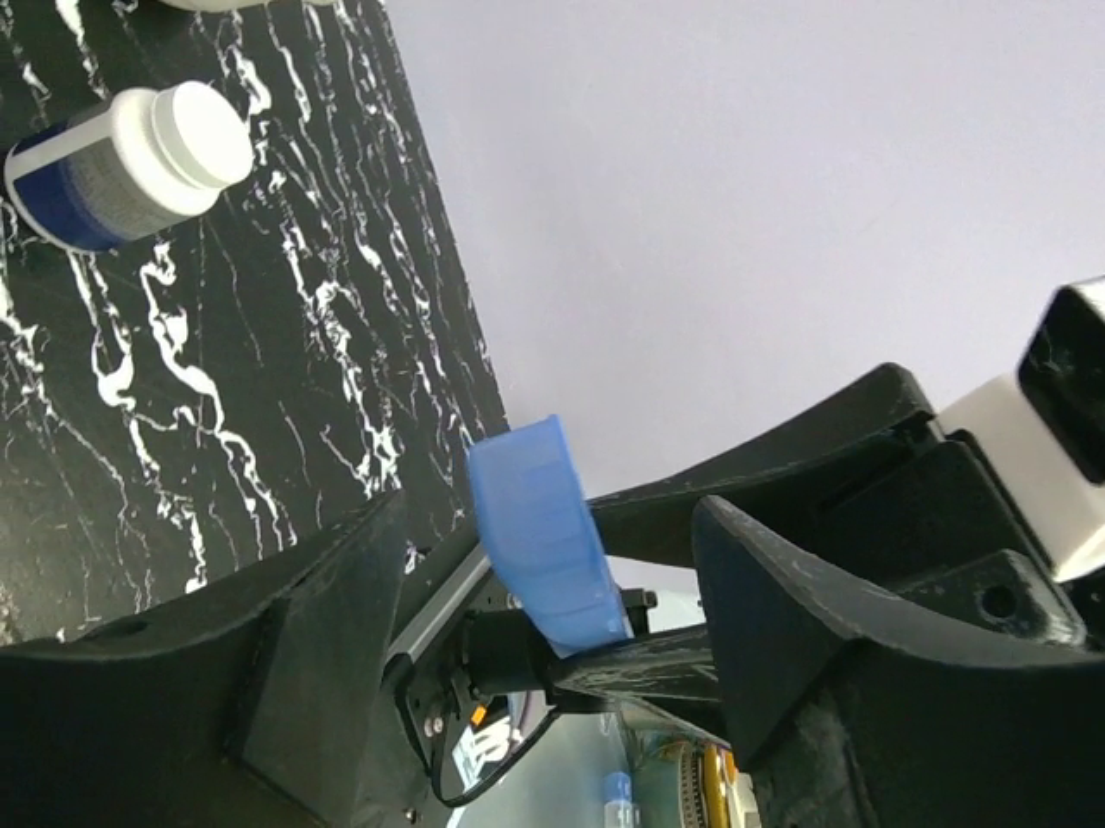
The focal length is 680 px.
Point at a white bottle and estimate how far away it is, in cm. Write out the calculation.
Position in the image: (140, 164)
Endpoints: (25, 219), (237, 115)
Size in the image = sqrt((237 - 25)^2 + (219 - 115)^2) = 236 px
Physical size: about 9.6 cm
Depth = focal length * physical size / size in the image = 680 * 9.6 / 236 = 27.7 cm
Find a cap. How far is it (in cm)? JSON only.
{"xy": [201, 133], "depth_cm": 26.0}
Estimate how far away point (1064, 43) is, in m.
0.579
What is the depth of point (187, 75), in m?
0.378
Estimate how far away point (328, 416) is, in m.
0.436
